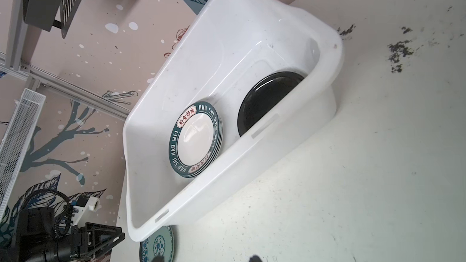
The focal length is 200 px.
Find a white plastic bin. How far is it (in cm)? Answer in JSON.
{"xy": [251, 36], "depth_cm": 45.4}
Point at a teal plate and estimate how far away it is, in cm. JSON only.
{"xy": [156, 246], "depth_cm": 53.7}
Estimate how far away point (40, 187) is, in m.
0.658
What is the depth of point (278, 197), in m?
0.348
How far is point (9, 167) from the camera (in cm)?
58.2
